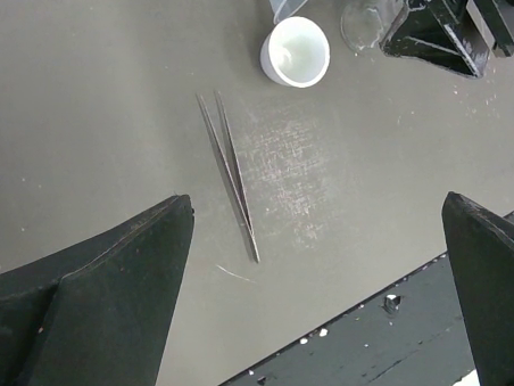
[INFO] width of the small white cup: 46 mm
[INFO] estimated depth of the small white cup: 317 mm
